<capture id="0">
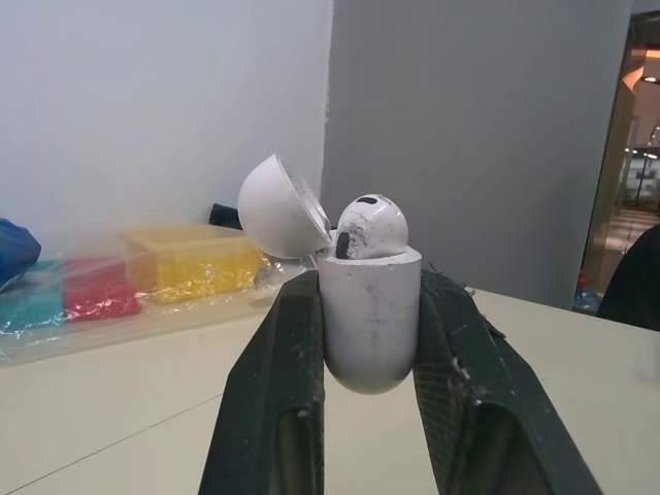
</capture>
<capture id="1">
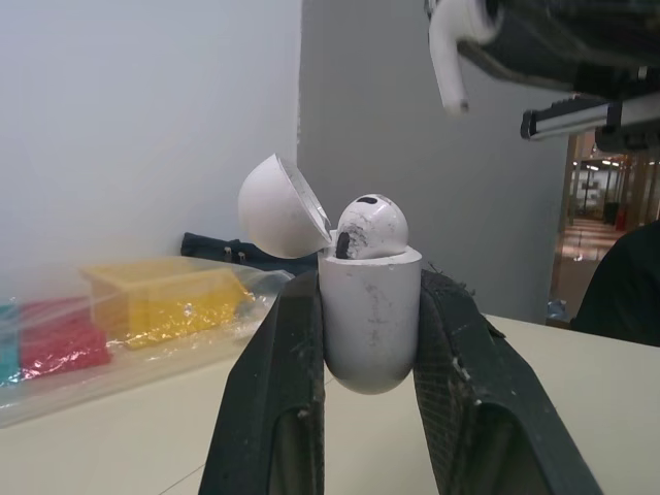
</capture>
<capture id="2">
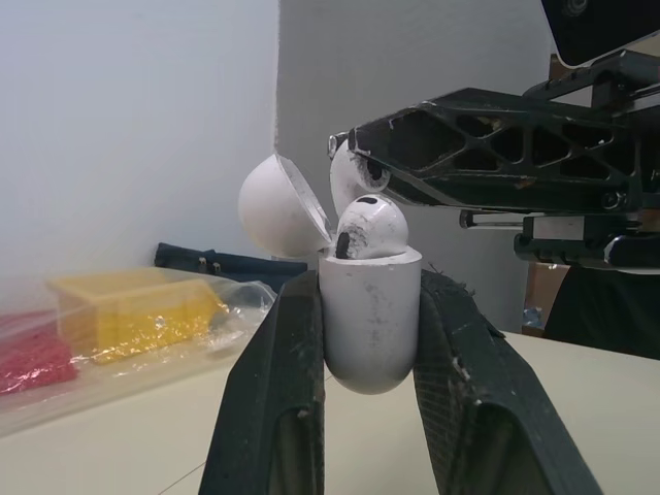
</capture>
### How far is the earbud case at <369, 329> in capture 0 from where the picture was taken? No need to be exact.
75 millimetres.

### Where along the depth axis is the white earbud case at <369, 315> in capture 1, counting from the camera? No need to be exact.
75 millimetres.

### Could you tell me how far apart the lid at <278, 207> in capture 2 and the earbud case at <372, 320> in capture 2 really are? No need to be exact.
30 millimetres.

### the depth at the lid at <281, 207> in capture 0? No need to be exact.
81 millimetres.

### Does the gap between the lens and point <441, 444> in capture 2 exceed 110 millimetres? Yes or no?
No.

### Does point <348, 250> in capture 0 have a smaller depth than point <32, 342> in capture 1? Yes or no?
Yes.

